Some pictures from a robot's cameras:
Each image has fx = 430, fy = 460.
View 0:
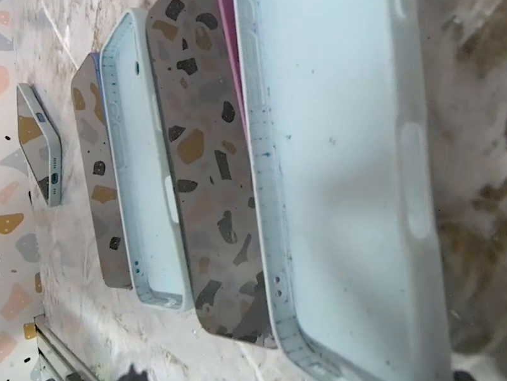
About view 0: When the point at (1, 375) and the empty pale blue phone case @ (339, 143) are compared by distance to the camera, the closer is the empty pale blue phone case @ (339, 143).
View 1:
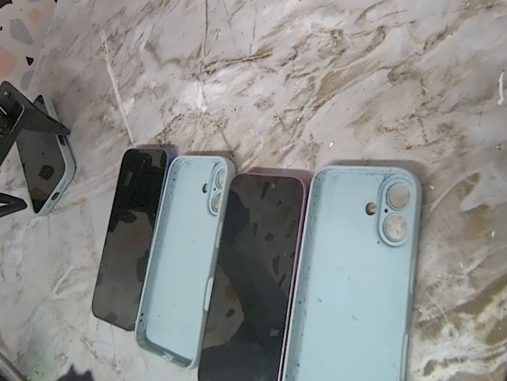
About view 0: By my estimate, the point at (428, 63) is 10.3 cm from the camera.
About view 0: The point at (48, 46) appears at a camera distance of 41.9 cm.
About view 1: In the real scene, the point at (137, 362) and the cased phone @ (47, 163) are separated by 26.1 cm, point to point.
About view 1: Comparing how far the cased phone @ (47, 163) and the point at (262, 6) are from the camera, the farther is the cased phone @ (47, 163).
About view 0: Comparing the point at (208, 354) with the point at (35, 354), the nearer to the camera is the point at (208, 354).
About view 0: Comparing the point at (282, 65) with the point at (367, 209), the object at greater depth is the point at (282, 65).
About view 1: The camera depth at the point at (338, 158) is 28.8 cm.
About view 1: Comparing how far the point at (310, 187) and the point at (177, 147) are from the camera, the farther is the point at (177, 147).
